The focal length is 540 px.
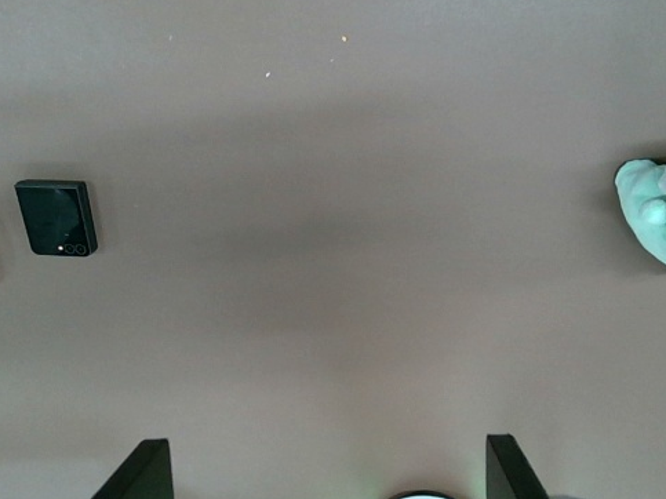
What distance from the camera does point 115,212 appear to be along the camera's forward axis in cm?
60.2

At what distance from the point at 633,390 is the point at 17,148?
73.6 centimetres

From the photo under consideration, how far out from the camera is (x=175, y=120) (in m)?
0.550

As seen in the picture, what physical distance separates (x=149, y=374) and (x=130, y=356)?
3.3cm

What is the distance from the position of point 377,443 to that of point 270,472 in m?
0.155

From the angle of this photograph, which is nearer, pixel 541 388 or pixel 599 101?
pixel 599 101

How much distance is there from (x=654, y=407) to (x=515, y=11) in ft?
1.536

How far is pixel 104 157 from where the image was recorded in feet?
1.898

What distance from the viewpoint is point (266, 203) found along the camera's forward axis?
0.569m

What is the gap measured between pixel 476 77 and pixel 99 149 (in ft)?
1.285

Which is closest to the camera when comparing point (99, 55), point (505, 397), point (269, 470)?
point (99, 55)

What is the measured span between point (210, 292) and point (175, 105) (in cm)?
21.0

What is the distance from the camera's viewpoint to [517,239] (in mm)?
543

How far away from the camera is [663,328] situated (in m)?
0.556

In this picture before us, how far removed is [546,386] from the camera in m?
0.605

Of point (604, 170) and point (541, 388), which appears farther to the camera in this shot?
point (541, 388)

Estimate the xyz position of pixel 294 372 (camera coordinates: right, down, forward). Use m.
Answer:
(-0.046, 0.149, 0.649)

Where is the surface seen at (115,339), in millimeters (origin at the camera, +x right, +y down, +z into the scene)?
(-267, 111, 670)

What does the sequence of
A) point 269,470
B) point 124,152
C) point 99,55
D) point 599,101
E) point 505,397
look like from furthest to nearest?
point 269,470 → point 505,397 → point 124,152 → point 99,55 → point 599,101

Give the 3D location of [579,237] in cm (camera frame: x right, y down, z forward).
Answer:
(25.3, -1.2, 53.2)

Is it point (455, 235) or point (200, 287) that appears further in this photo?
point (200, 287)

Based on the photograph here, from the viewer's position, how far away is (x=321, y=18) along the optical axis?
491 millimetres

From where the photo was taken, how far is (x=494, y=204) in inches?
20.96
